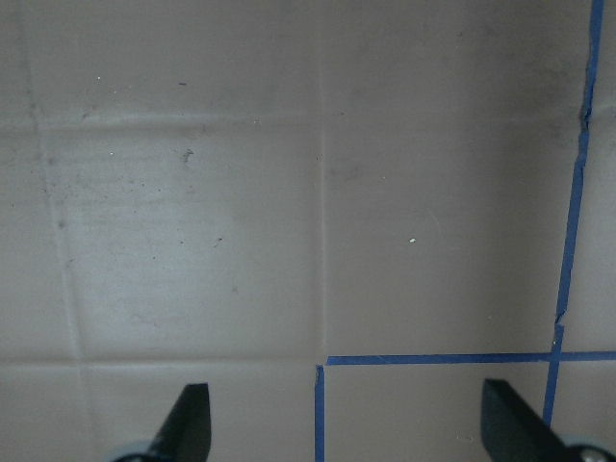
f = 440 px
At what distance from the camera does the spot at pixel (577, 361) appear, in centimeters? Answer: 45.0 centimeters.
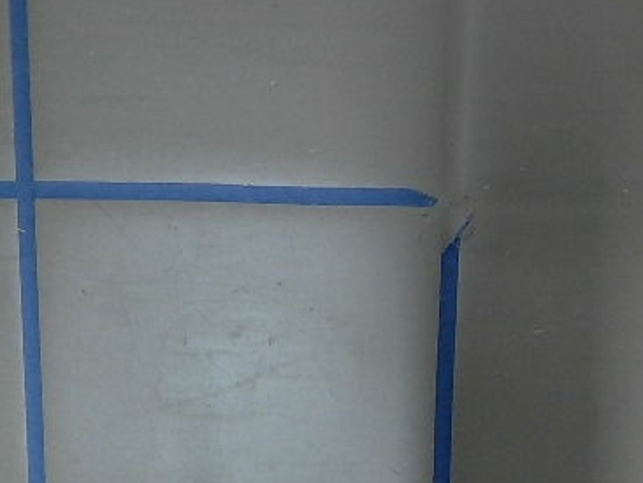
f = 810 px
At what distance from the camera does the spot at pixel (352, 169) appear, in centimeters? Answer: 44.5 centimeters.
